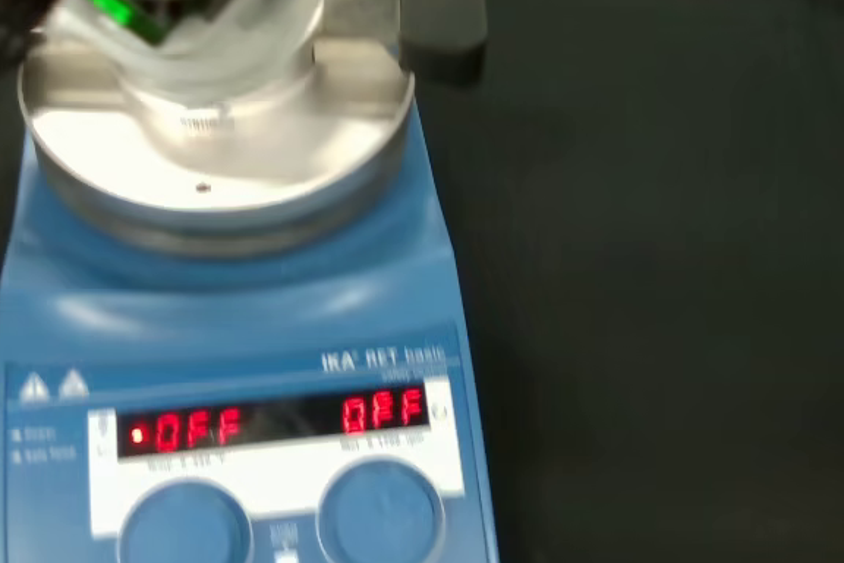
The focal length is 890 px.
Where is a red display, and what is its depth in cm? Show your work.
Location: (386, 408)
Edges: (119, 436), (423, 406)
Size in pixels = √((423 − 119)² + (436 − 406)²) = 305 px
True size ≈ 10.1 cm
Depth = focal length × true size / size in pixels = 890 × 10.1 / 305 = 29.5 cm
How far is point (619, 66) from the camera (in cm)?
47.4
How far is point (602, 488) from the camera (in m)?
0.341
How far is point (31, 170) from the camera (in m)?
0.345
